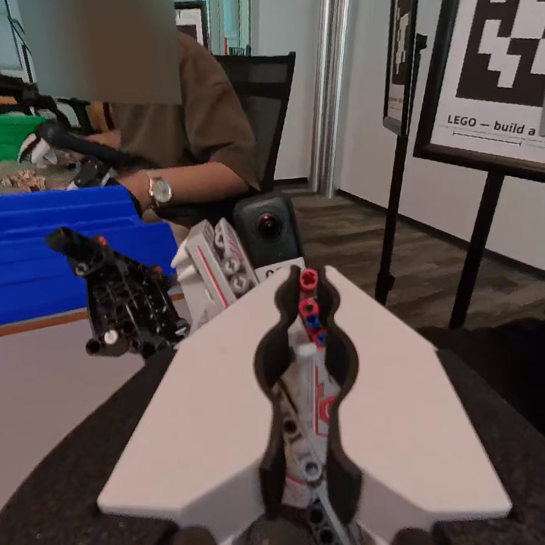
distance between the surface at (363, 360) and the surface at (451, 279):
2576 millimetres
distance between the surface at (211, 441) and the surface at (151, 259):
526 millimetres
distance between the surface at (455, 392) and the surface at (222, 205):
1009 millimetres
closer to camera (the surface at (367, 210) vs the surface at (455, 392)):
the surface at (455, 392)
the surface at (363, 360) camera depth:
90 millimetres
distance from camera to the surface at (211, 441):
73 millimetres
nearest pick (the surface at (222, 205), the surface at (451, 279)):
the surface at (222, 205)
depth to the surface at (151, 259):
577 millimetres
